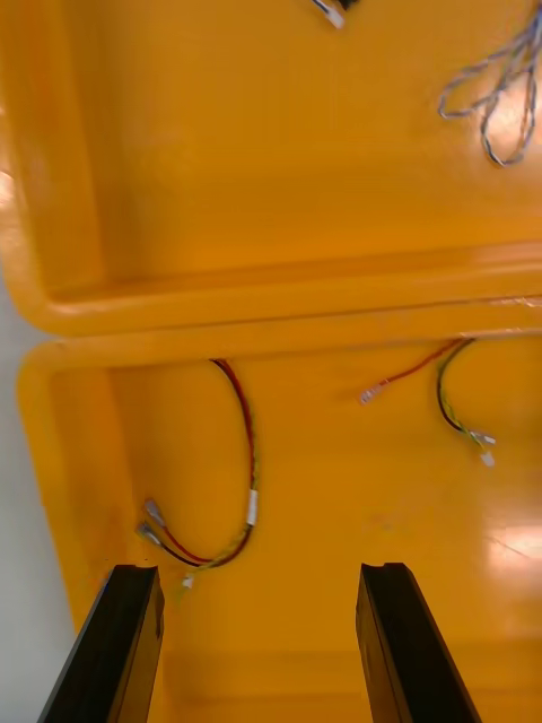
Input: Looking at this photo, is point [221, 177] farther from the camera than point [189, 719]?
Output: Nope.
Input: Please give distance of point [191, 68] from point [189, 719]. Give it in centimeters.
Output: 41.7 cm.
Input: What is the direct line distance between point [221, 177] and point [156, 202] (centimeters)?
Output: 3.8 cm.
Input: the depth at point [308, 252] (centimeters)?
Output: 24.7 cm.
